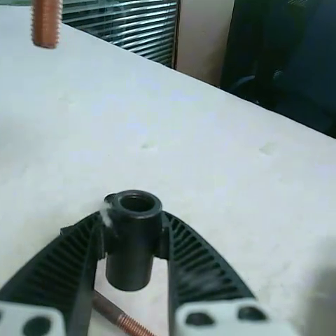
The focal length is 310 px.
I'm about to grab the black sleeve at (132, 238). How wide is it (millimetres)? Probably around 22 mm.
Measure longest side of the black sleeve at (132, 238). Measure in millimetres. Best guess, 42 mm.
Guess how far the black sleeve at (132, 238) is from the lens. Measure in millimetres. Approximately 117 mm.
